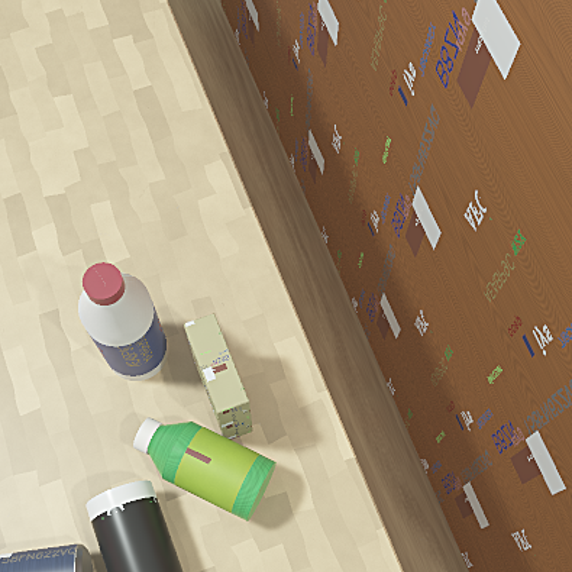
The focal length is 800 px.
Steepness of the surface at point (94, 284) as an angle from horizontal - 1 degree
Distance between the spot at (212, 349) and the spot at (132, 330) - 0.06 meters
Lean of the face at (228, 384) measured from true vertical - 90 degrees
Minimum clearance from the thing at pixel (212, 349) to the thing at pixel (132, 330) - 0.03 meters
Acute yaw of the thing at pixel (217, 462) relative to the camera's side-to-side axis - 26 degrees
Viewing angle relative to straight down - 24 degrees
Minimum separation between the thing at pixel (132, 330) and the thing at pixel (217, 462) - 0.04 meters
